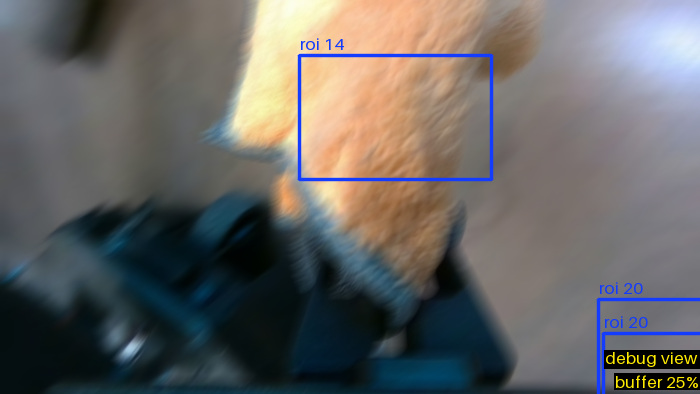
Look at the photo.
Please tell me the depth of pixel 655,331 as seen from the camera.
15.2 inches

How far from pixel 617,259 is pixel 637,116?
6.0 inches

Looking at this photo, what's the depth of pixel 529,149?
14.4 inches

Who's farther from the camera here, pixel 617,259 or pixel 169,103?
pixel 169,103

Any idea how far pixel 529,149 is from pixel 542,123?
1.1 inches

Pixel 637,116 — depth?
12.1 inches

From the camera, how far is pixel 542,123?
13.7 inches

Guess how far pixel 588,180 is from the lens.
13.8 inches

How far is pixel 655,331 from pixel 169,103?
28.7 inches

